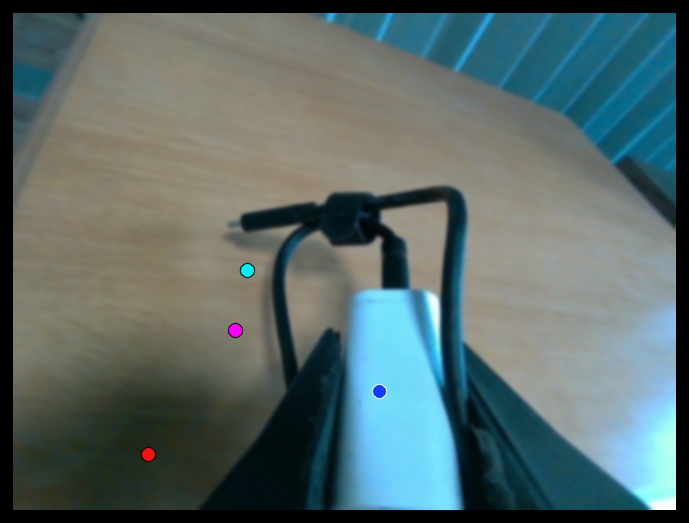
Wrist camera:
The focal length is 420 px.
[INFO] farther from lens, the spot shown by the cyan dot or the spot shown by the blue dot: The spot shown by the cyan dot.
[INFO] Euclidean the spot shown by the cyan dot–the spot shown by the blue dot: 3 in.
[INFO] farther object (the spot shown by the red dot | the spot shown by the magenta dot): The spot shown by the magenta dot.
